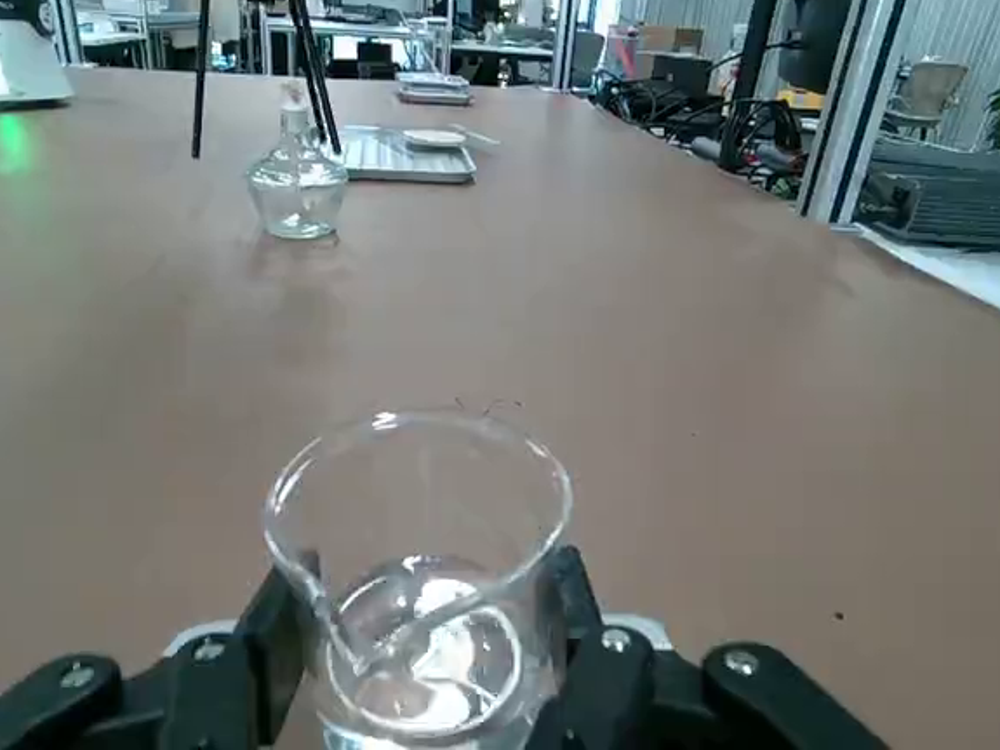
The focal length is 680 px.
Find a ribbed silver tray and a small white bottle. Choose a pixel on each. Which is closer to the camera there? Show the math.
Ribbed silver tray: at (378, 154), depth ≈ 78.1 cm
Small white bottle: at (298, 185), depth ≈ 49.7 cm
Comparison: 49.7 < 78.1
Closer: small white bottle
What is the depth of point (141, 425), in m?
0.285
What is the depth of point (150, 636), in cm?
19.3
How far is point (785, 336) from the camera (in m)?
0.421
